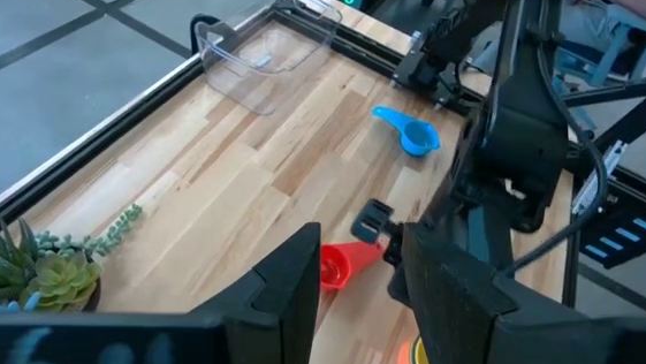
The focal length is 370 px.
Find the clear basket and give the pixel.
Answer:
(260, 51)

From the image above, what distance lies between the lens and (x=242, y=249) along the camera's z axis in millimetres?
524

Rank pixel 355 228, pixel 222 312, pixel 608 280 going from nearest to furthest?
pixel 222 312
pixel 355 228
pixel 608 280

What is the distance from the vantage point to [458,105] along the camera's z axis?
2.537ft

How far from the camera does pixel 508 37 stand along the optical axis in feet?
1.09

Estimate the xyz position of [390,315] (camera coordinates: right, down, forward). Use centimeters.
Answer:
(9.4, 18.3, 51.3)

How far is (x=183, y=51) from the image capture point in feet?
6.36

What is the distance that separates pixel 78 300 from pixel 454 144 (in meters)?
0.65

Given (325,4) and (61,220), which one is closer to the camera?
(61,220)

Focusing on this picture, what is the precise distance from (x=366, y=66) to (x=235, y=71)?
30.4 cm

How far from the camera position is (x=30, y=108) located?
1.57 metres

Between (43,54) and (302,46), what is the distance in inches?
62.90

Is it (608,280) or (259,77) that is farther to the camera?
(608,280)

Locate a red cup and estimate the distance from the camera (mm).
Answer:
(333, 267), 523 mm

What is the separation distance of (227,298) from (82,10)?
8.034 ft

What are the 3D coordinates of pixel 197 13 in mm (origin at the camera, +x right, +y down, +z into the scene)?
(-724, -976, 2148)

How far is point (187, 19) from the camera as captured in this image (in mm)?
2095

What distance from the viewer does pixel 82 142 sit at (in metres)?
0.55

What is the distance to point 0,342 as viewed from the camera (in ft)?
0.12
